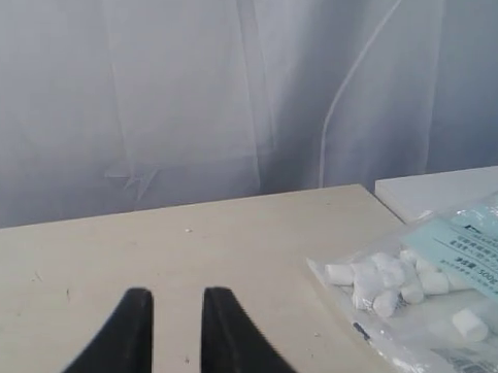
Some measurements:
1. Still short of the plastic bag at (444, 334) after the jaws advance 50 cm straight ahead? Return a boolean.
False
2. Which way must you shift to be aligned with the plastic bag: left or right?
Right
3. What vertical jog, in the tool frame, puts the fingertips in line with the plastic bag?
Down by 22.2 cm
